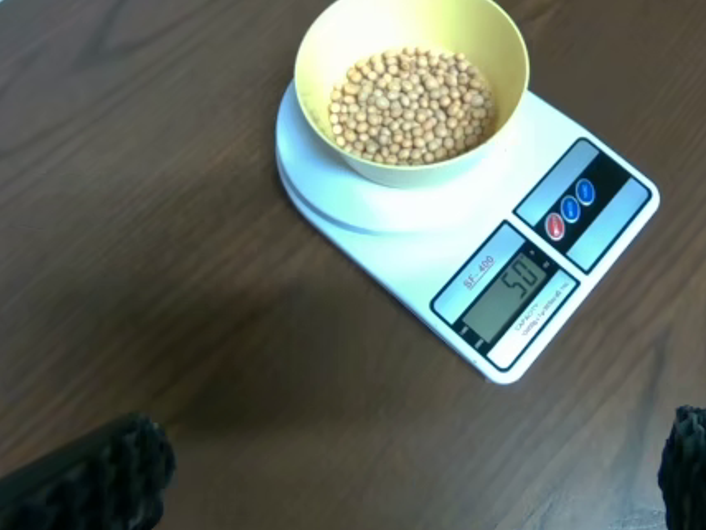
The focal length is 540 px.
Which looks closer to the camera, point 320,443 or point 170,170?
point 320,443

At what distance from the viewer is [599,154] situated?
0.302 meters

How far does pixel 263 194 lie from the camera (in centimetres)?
35.2

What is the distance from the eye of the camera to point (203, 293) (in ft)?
1.099

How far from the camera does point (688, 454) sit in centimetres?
8.6

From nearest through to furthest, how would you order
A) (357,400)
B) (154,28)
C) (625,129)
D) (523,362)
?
1. (523,362)
2. (357,400)
3. (625,129)
4. (154,28)

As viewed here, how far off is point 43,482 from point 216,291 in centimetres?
26.3

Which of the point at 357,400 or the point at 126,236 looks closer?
the point at 357,400

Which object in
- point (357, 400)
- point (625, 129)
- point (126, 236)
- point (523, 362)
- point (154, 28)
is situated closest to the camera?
point (523, 362)

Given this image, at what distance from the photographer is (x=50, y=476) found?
0.076 metres

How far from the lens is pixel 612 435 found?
0.268m

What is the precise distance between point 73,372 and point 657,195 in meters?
0.355

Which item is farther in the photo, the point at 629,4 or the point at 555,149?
the point at 629,4

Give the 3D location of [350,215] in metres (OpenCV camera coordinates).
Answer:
(0.000, -0.027, 0.297)

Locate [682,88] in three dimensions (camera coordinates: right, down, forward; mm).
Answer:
(219, -118, 330)

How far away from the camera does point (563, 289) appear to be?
0.283 meters

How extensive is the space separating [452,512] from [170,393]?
0.553 ft

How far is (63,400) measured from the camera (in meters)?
0.327

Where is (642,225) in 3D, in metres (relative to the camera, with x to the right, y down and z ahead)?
(0.166, -0.023, 0.289)

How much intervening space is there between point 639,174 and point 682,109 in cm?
7.2

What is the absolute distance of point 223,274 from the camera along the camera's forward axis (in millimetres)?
337

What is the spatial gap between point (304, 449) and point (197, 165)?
196mm

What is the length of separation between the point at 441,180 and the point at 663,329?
0.151 metres
